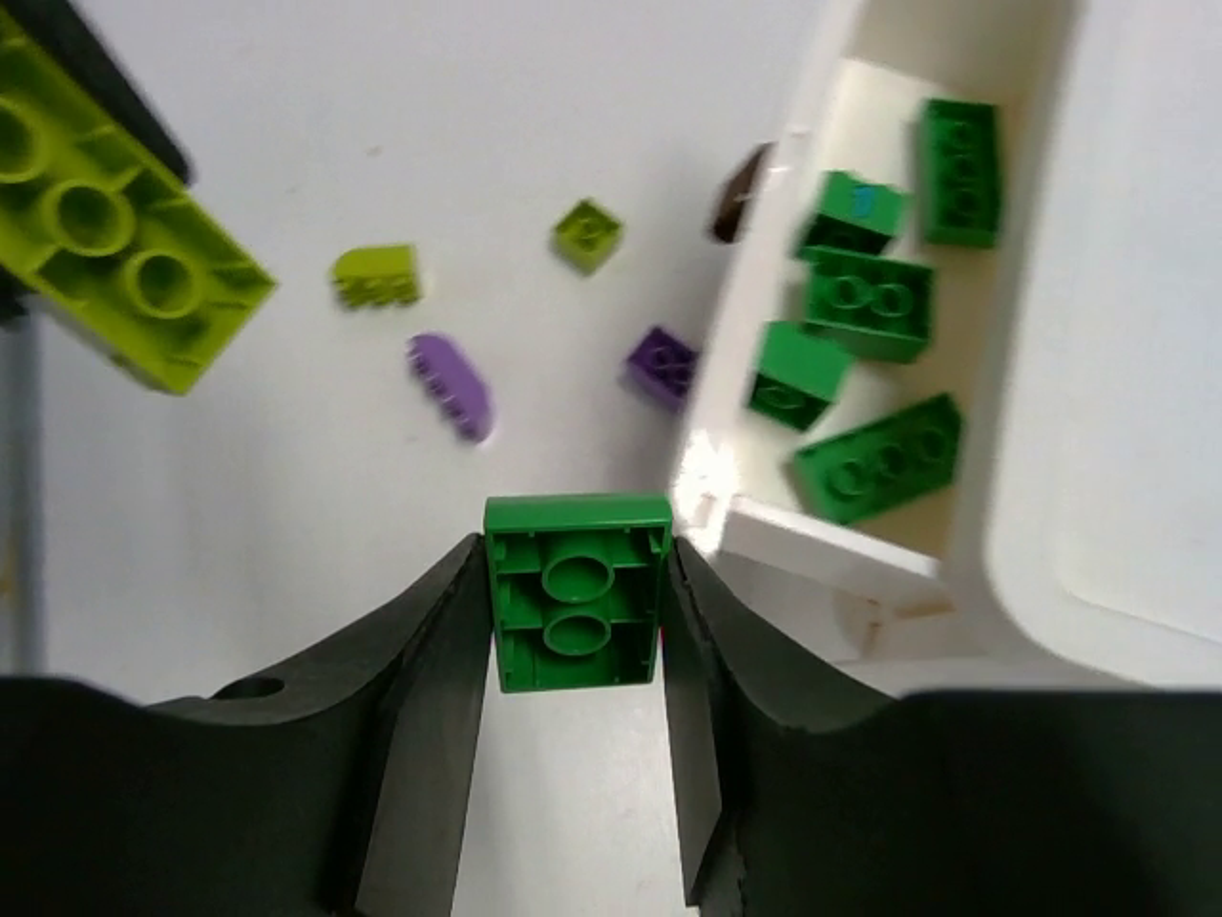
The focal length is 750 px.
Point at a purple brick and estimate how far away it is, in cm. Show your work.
Location: (663, 362)
Edges: (647, 392), (682, 342)
Span in pixels = √((682 - 647)² + (392 - 342)²) = 61 px
Real span ≈ 3.6 cm
Distance = focal length · real span / span in pixels = 750 · 3.6 / 61 = 44.3 cm
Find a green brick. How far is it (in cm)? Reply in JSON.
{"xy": [575, 558], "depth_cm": 13.5}
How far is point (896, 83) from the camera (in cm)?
32.5
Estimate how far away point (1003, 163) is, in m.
0.298
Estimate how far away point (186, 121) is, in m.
0.480
